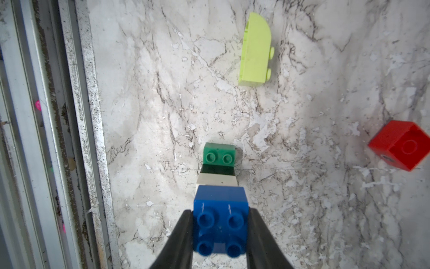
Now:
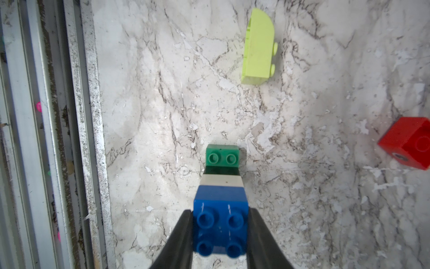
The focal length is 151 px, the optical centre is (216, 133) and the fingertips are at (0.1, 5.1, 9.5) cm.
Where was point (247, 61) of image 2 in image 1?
[244, 64]
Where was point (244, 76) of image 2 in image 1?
[241, 79]
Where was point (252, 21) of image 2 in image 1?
[249, 24]
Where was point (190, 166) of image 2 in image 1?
[188, 164]
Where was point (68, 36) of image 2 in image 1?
[64, 33]
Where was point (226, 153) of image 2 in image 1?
[223, 153]
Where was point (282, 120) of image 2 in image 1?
[277, 122]
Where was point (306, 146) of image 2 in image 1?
[300, 146]
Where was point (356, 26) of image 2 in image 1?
[353, 29]
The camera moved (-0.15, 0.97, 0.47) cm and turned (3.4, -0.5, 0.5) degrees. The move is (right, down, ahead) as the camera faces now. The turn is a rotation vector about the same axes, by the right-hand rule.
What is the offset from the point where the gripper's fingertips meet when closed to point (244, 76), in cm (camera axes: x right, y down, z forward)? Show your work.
Same point in image 1: (241, 79)
Lens distortion: small
With the camera's turn undone = (241, 79) rotated by (-3.4, 0.5, -0.5) degrees = (241, 89)
Parallax in y = 89 − 76 = 13 px
Pixels from centre = 89 − 133 = -44 px
Depth = (focal length × move down − pixels from centre × move ahead) ÷ parallax = (151 × 0.97 − (-44) × 0.47) ÷ 13 = (146.47 − (-20.68)) ÷ 13 = 167.15 ÷ 13 = 12.9 cm
Right of the camera ≈ 2.5 cm
Down from the camera ≈ -4.5 cm
Offset = (right, down, depth) − fingertips = (2.5, -4.5, 12.9) − (0.1, 5.1, 9.5) = (2.4, -9.6, 3.4) cm
If I closed now, would that point be between the fingertips? no
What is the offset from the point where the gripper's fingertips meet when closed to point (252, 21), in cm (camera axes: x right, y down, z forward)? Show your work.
Same point in image 1: (249, 24)
Lens distortion: small
With the camera's turn undone = (249, 24) rotated by (-3.4, 0.5, -0.5) degrees = (248, 37)
Parallax in y = 37 − 21 = 16 px
Pixels from centre = 37 − 133 = -96 px
Depth = (focal length × move down − pixels from centre × move ahead) ÷ parallax = (151 × 0.97 − (-96) × 0.47) ÷ 16 = (146.47 − (-45.12)) ÷ 16 = 191.59 ÷ 16 = 12.0 cm
Right of the camera ≈ 2.8 cm
Down from the camera ≈ -8.4 cm
Offset = (right, down, depth) − fingertips = (2.8, -8.4, 12.0) − (0.1, 5.1, 9.5) = (2.7, -13.5, 2.5) cm
If I closed now, would that point be between the fingertips? no
